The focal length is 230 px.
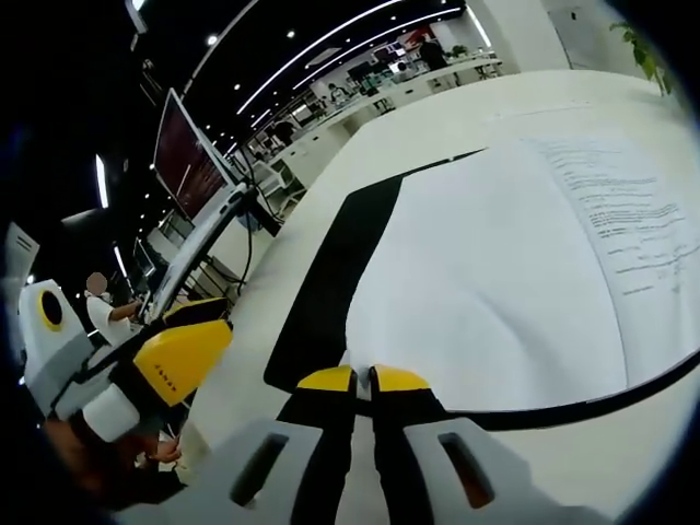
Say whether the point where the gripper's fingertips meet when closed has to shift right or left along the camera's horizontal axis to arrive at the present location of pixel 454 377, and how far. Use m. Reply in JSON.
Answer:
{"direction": "right", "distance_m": 0.051}

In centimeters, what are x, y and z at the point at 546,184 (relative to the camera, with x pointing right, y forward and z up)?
(17.3, 15.1, 7.8)

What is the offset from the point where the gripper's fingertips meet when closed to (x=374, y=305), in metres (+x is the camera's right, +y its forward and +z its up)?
(0.009, 0.060, 0.032)

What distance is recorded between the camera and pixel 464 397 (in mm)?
103

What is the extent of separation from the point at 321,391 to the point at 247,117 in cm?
627.7

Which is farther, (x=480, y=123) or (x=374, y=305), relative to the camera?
(x=480, y=123)

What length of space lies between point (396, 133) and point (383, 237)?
42.3 centimetres

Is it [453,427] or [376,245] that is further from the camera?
[376,245]

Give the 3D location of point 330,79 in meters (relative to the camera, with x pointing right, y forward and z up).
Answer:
(-0.712, 4.368, 4.788)

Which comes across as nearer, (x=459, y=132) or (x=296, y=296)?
(x=296, y=296)

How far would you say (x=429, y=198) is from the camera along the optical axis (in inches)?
9.67

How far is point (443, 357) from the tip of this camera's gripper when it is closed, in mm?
48

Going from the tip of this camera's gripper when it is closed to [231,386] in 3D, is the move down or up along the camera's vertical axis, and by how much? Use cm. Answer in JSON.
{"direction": "down", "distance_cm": 8.3}

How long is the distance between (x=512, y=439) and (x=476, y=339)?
0.216 ft

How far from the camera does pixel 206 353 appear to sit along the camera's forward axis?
0.262ft

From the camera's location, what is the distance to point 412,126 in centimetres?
50.2

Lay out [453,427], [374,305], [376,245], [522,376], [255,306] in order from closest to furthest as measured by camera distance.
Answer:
1. [453,427]
2. [522,376]
3. [374,305]
4. [376,245]
5. [255,306]

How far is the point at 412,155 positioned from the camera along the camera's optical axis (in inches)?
14.22

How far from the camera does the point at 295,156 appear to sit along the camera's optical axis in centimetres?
243.0

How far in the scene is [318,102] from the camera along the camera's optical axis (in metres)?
4.671

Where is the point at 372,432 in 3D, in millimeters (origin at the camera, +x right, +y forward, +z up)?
(8, 120, -104)

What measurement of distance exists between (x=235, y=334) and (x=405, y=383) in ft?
0.970

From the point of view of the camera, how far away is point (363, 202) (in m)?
0.334

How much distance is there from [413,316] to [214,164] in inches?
14.41

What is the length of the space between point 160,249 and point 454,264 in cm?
611.6

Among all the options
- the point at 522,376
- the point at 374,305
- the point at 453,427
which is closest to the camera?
the point at 453,427

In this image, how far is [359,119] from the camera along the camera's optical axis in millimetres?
2779
